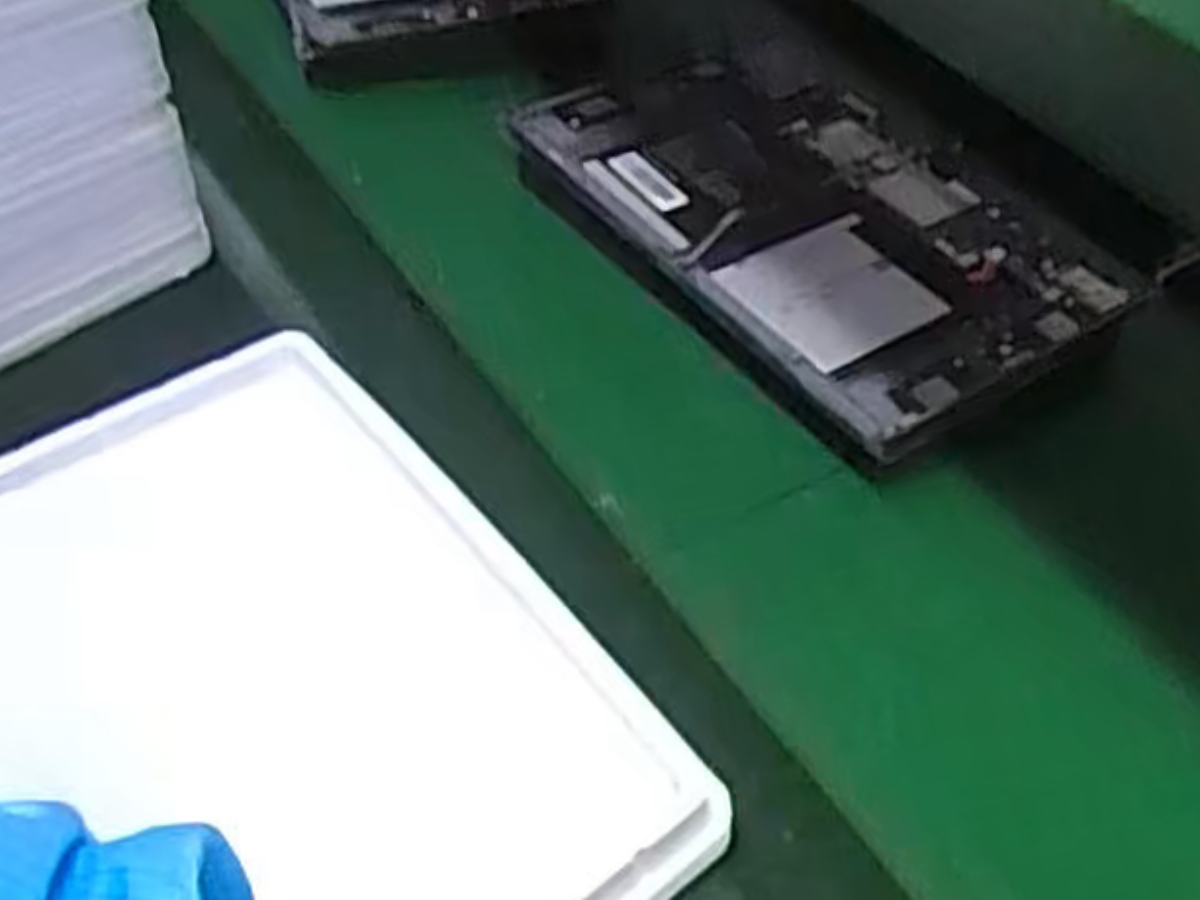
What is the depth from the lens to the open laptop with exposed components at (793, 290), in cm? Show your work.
Edge pixels: (509, 119), (1151, 286)
Real span parallel to the image plane ≈ 29.4 cm
Span in the image = √((1151 − 509)² + (286 − 119)²) = 663 px
Focal length ≈ 1360 px
Depth = focal length × real span ÷ span in the image = 1360 × 29.4 ÷ 663 = 60.3 cm
